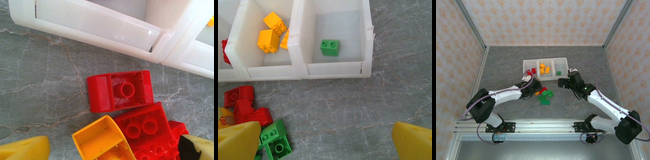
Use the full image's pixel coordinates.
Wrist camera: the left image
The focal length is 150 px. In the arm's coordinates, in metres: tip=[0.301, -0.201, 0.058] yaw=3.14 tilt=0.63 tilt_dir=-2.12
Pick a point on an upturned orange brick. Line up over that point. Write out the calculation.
Upturned orange brick: at (104, 148)
Going straight down, the gripper lands at: (108, 140)
Error right in the picture ≈ -0.003 m
Error up in the picture ≈ -0.005 m
Picture right, in the arm's axes = (cos(yaw), sin(yaw)) = (cos(3.14), sin(3.14)) = (-1.000, 0.002)
Picture up, in the arm's axes = (-sin(yaw), cos(yaw)) = (-0.002, -1.000)
Move = error right * picture right + error up * picture up = -0.003 * (-1.000, 0.002) + (-0.005) * (-0.002, -1.000) = (0.003, 0.005) m
New position = tip + move = (0.301, -0.201) + (0.003, 0.005) = (0.304, -0.196) m
Distance to move = sqrt(0.003^2 + 0.005^2) = 0.006 m
Already lined up (within 0.02 m)? 0.006 < 0.02, so yes
